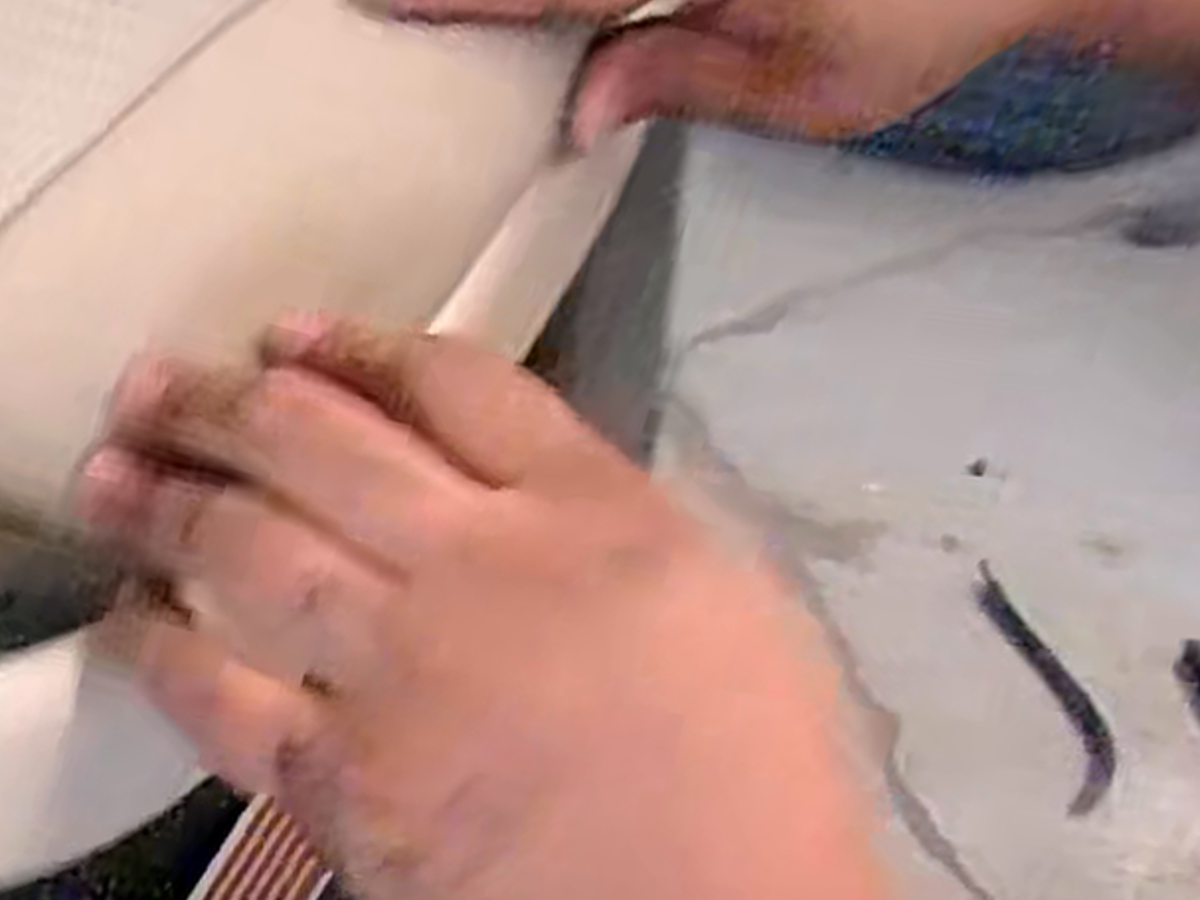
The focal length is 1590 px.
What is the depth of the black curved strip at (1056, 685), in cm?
128.9
